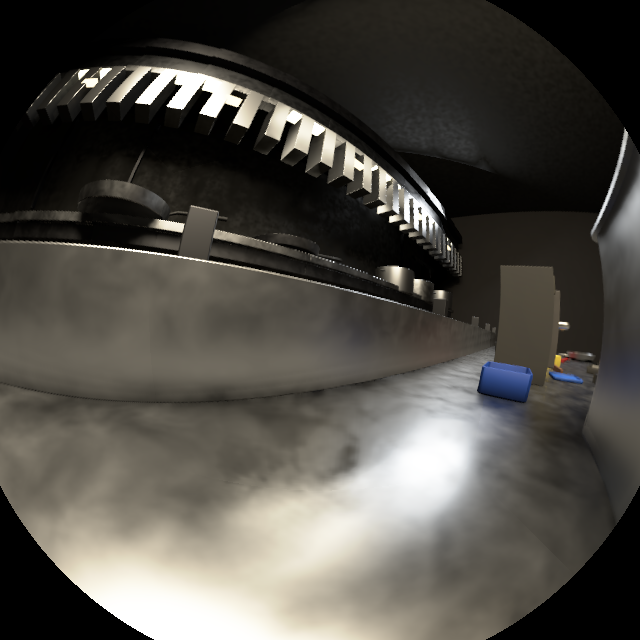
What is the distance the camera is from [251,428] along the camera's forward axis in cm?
14.9

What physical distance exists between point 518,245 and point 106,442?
4.239 meters

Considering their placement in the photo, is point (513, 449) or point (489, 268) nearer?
point (513, 449)

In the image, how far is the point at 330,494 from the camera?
8.9cm

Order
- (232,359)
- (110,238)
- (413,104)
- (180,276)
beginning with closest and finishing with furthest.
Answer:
(180,276) → (232,359) → (110,238) → (413,104)

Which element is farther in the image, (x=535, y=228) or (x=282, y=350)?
(x=535, y=228)

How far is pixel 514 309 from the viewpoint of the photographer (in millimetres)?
347

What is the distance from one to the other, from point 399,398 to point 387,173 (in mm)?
1930

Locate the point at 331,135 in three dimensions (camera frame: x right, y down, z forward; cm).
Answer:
(7.6, -121.7, 107.0)

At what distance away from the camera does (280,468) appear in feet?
0.351

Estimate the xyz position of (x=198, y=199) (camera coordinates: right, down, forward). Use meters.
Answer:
(-0.884, -0.877, 1.240)

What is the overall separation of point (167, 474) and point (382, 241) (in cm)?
285.6

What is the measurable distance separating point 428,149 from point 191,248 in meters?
2.945

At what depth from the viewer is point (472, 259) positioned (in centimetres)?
302.0

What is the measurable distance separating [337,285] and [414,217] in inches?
44.41

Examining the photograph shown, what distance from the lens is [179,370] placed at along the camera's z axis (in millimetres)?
158

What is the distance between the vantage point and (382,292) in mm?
1610

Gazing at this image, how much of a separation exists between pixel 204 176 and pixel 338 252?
144.0 centimetres

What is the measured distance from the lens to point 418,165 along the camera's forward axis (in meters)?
2.170

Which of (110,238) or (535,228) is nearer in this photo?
(110,238)

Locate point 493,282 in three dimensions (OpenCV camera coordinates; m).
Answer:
(2.837, -0.613, 2.725)

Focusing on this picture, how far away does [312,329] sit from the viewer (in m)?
0.246

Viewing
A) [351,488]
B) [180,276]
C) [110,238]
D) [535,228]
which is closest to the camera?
[351,488]
